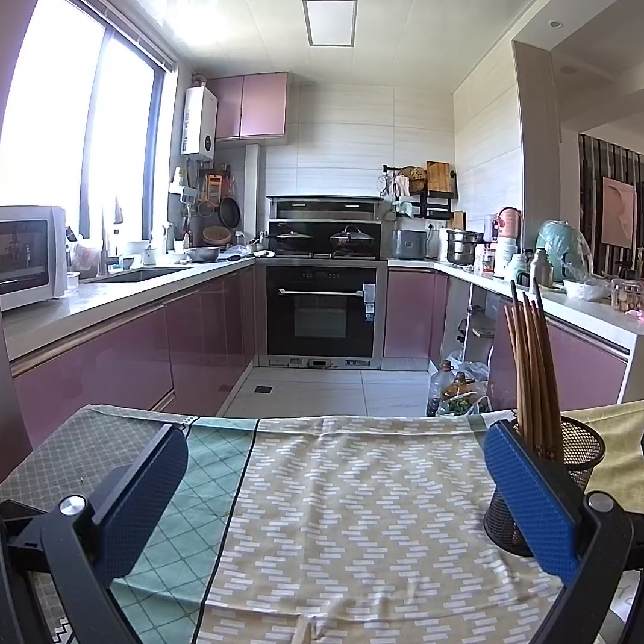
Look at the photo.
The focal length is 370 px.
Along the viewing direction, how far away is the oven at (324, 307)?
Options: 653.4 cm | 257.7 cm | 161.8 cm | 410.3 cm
257.7 cm
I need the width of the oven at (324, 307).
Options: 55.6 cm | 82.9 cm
82.9 cm
